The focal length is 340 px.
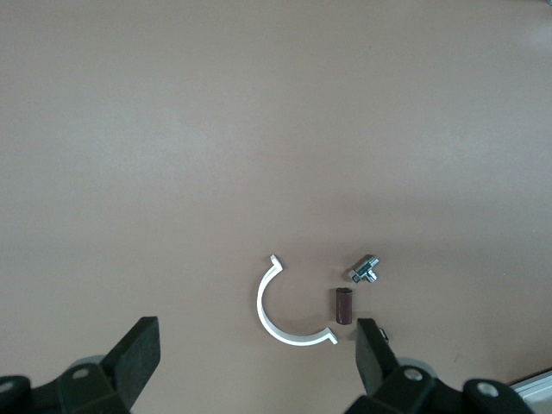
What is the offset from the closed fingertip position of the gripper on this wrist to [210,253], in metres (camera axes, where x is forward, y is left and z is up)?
(0.446, 0.115, -0.015)

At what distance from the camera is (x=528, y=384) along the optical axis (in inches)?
24.90

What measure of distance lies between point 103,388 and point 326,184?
1.737 feet

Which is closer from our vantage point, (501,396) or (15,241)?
(501,396)

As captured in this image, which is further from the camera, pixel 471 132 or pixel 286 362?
pixel 286 362

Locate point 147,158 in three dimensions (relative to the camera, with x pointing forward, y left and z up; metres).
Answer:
(0.588, 0.232, 0.093)

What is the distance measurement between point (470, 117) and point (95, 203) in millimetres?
687

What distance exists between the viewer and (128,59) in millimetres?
568

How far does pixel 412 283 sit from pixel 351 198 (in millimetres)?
199

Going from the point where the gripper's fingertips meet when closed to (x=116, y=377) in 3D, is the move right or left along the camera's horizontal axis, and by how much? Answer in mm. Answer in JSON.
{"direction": "left", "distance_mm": 46}

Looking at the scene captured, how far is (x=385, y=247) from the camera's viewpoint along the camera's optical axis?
614 mm

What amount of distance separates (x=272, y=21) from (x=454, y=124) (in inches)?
14.37

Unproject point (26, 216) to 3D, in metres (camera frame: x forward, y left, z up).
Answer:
(0.597, 0.455, -0.010)

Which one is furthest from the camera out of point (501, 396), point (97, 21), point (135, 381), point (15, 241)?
point (15, 241)

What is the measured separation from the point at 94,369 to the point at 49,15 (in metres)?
0.671

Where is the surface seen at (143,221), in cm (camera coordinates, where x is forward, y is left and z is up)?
(60.2, 24.4, -1.9)

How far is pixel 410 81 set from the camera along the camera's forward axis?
58.0 centimetres

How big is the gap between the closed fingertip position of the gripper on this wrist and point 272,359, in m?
0.522

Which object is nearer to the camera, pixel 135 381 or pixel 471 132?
pixel 135 381

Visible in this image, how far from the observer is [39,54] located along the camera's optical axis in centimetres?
56.4

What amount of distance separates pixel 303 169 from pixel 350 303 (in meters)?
0.256

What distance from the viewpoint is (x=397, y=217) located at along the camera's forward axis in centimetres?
60.8

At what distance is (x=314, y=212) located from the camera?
60.5 cm

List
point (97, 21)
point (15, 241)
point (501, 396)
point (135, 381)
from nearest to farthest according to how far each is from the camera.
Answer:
point (501, 396) < point (135, 381) < point (97, 21) < point (15, 241)

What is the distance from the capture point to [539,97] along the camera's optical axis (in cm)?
58.6

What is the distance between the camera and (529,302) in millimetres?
632

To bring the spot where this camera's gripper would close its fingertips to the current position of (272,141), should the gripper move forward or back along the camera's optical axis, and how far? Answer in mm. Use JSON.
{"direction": "forward", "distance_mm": 424}
